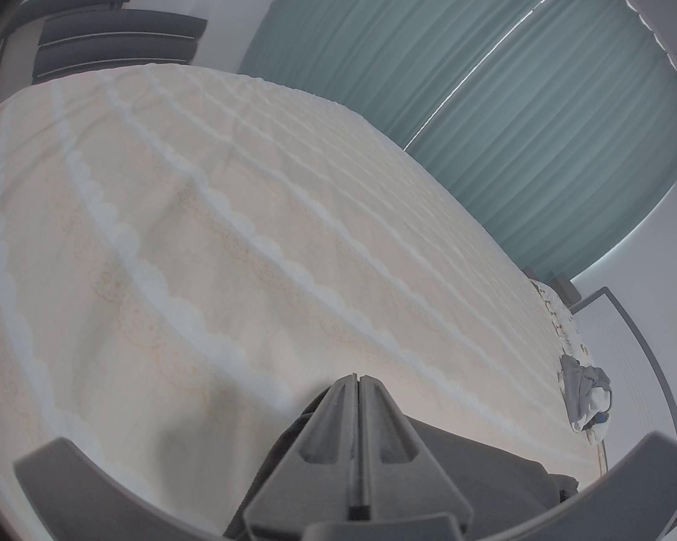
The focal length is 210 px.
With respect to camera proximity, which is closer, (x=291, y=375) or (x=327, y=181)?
(x=291, y=375)

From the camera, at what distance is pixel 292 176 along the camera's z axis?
22.5 cm

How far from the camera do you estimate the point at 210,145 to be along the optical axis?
180 mm

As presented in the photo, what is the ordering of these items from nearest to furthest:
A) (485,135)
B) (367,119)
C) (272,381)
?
(272,381), (485,135), (367,119)

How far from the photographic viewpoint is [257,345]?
10.8 cm

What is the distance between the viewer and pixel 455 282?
11.70 inches

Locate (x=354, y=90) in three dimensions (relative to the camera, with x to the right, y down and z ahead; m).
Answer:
(0.089, -1.248, 1.206)

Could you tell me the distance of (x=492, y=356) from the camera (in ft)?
0.77

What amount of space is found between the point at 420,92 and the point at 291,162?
55.80 inches

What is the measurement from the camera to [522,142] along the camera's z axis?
943 mm

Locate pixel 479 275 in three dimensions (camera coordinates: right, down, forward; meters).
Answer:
(0.304, 0.011, 0.403)

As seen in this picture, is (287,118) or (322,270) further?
(287,118)

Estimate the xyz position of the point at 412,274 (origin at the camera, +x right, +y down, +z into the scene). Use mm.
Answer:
(87, 4, 241)

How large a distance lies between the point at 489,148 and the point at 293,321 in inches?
62.71

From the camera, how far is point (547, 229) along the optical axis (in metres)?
1.12

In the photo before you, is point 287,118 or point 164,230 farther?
point 287,118

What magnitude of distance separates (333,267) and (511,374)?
0.31 metres

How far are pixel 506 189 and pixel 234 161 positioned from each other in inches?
63.91

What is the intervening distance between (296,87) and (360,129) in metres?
1.18

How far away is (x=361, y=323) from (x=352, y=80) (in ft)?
5.55

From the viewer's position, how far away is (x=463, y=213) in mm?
850

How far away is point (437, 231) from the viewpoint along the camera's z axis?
40.2 cm

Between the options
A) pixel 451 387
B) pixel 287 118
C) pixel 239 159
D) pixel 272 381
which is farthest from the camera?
pixel 287 118
